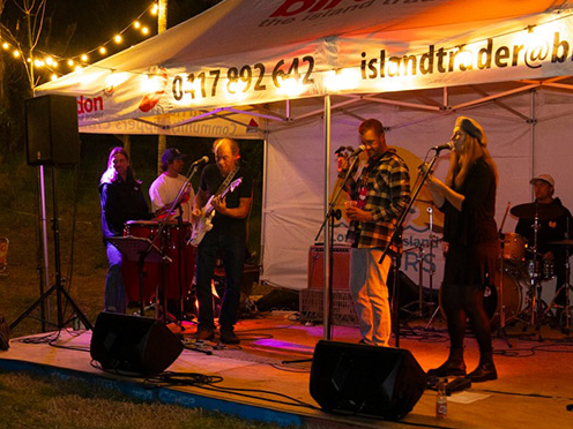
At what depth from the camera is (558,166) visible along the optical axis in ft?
30.9

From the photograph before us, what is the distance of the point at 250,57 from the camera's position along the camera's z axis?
261 inches

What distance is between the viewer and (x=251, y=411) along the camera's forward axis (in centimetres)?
550

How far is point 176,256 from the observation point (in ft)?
28.6

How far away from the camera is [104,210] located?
8.44 meters

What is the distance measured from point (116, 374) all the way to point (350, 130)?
214 inches

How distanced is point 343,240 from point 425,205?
1.37m

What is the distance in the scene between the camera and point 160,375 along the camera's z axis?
6.30m

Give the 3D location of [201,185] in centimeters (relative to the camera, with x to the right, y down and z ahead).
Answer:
(-80, -28, 797)

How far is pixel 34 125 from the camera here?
8104mm

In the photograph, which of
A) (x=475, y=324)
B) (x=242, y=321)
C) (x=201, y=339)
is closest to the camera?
(x=475, y=324)

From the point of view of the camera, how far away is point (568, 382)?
6141 millimetres

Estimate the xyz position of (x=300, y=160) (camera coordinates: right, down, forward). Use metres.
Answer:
(0.20, -0.73, 11.37)

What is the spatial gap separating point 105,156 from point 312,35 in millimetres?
19041

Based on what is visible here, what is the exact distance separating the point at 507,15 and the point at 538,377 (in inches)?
107

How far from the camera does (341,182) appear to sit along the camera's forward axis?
6.46 m

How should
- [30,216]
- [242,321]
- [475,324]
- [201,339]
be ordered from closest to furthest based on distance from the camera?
[475,324] < [201,339] < [242,321] < [30,216]

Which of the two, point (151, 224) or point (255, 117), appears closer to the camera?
point (151, 224)

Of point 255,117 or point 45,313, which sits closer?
point 45,313

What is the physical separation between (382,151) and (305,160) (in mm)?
4825

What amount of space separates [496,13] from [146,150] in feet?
64.0

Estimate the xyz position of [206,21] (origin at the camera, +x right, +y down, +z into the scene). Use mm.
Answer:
(-827, -1997, 8621)

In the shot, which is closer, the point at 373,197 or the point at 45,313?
the point at 373,197
